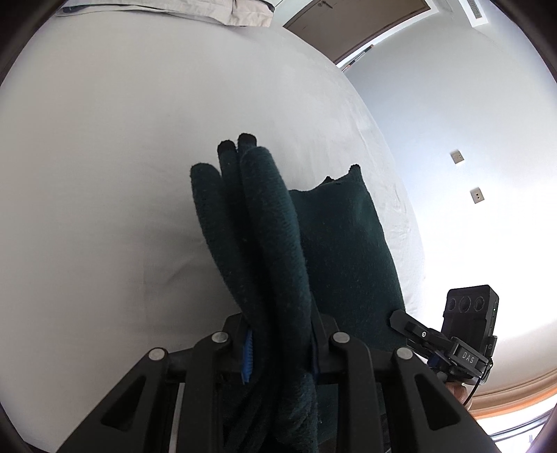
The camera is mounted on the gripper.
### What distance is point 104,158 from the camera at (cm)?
13.3 cm

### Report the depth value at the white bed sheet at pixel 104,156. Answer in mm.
133 mm

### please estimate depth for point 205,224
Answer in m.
0.078 m

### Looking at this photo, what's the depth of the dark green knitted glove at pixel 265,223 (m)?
0.075 m

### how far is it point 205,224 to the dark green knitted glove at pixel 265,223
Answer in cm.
2.4 cm

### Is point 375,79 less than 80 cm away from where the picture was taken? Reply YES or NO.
NO

